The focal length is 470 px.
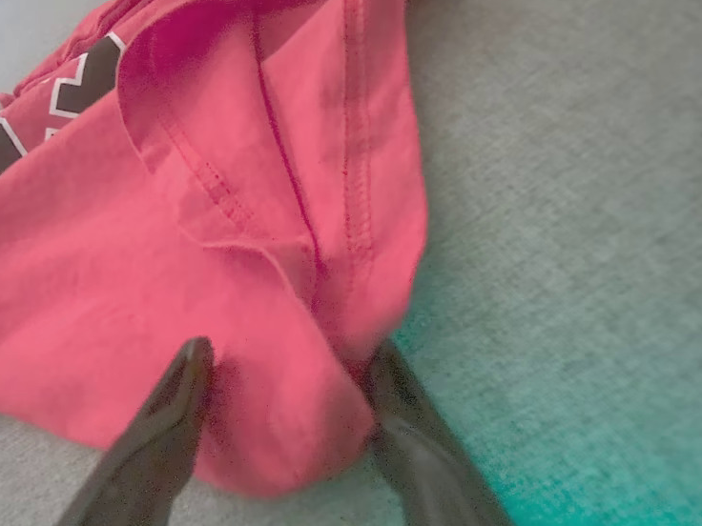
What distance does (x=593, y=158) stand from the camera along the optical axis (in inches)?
4.19

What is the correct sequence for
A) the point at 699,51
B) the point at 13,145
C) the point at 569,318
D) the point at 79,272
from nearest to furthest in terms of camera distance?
the point at 569,318, the point at 699,51, the point at 79,272, the point at 13,145

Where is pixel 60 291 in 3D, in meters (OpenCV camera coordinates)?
(-0.098, 0.009, 0.146)

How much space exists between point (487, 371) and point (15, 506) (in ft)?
0.404

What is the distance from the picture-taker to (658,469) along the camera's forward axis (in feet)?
0.244

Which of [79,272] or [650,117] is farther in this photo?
[79,272]

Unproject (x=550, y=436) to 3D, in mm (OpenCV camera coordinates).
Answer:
(33, 29, 81)

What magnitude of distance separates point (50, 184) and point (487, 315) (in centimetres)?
15.7

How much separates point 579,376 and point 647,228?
31 mm

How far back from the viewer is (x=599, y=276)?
0.093 meters

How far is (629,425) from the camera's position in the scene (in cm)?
7.9

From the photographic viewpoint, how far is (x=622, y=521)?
0.071m

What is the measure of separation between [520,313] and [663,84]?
60 millimetres

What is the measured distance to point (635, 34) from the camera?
0.121 m

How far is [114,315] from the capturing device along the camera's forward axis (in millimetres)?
133

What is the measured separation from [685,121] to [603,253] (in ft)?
0.110

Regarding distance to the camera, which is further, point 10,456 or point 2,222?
point 2,222

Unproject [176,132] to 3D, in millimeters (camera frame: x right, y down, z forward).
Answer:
(-58, -43, 155)

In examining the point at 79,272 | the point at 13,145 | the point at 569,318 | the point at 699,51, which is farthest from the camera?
the point at 13,145

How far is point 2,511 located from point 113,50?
0.188m

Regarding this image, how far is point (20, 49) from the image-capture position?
56.5 centimetres

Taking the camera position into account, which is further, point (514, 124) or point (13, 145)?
point (13, 145)

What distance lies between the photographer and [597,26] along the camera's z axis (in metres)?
0.127
